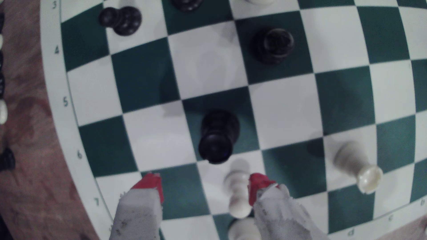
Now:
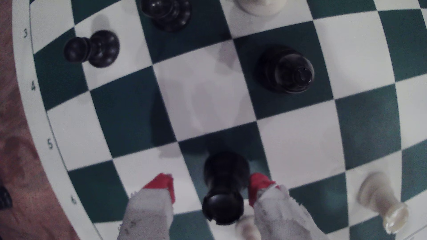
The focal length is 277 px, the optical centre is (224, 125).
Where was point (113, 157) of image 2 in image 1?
[123, 112]
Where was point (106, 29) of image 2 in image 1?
[132, 6]
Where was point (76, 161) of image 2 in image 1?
[88, 117]
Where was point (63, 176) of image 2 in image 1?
[73, 132]
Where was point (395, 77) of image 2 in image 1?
[370, 60]
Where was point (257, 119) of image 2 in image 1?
[248, 84]
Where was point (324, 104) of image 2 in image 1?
[305, 76]
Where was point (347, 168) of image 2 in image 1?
[324, 134]
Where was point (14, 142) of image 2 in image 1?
[28, 102]
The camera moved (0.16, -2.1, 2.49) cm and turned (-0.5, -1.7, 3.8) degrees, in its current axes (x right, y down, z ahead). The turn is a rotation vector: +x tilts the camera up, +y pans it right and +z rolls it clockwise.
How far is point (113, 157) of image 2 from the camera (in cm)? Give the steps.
Same point in image 1: (123, 112)
Lens distortion: too large to triangulate
Depth: about 12.7 cm
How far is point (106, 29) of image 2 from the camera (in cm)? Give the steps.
Same point in image 1: (132, 6)
Lens distortion: too large to triangulate
Depth: about 11.2 cm
